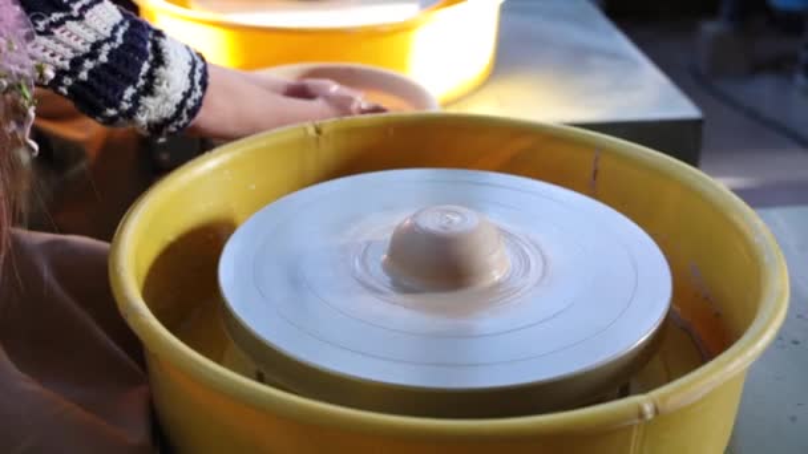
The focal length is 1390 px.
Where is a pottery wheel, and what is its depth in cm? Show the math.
Pixel: (443, 292)
Endpoints: (223, 288), (670, 296)
Span in the image = sqrt((670 - 223)^2 + (296 - 288)^2) = 447 px
Real span ≈ 29.5 cm
Distance = focal length * real span / span in the image = 1390 * 29.5 / 447 = 91.7 cm
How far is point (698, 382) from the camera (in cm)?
77.4
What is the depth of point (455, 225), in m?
0.924
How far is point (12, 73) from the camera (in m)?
0.855
